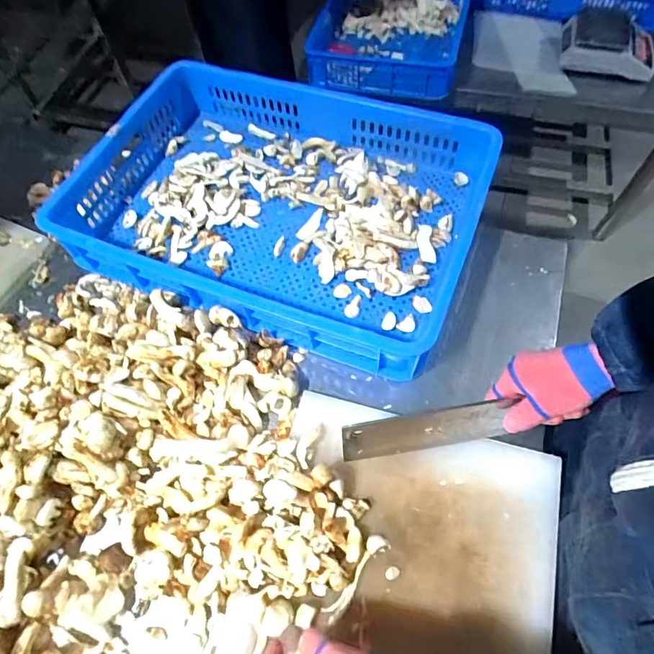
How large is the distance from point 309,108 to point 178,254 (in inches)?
13.66

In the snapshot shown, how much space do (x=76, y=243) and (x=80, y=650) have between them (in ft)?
1.629

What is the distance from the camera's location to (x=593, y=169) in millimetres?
1543

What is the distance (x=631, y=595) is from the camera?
32.7 centimetres

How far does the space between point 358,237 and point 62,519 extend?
1.691 feet

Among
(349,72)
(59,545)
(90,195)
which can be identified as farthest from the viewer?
(349,72)

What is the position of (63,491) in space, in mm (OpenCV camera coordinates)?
(-317, 198, 528)

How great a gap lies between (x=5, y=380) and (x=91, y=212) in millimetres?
292

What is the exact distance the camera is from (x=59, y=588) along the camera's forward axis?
47.1 centimetres

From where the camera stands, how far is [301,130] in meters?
0.824

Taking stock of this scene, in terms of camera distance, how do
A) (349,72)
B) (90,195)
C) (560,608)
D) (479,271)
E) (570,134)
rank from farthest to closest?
(570,134)
(349,72)
(90,195)
(479,271)
(560,608)

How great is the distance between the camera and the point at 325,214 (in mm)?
698

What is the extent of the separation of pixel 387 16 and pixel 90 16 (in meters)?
1.183

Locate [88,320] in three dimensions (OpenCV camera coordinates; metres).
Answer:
(-0.339, -0.010, 0.623)

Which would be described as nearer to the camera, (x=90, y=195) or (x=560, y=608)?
(x=560, y=608)

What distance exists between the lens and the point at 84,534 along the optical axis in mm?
508

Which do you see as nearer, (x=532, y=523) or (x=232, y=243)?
(x=532, y=523)

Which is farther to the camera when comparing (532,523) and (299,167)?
(299,167)

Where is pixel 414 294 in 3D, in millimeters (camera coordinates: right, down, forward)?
(125, -47, 627)

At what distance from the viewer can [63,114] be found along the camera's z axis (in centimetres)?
223.1

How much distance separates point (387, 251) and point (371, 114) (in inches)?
9.56

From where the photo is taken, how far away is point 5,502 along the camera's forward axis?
490mm

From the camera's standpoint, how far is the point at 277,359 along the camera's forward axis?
23.03 inches
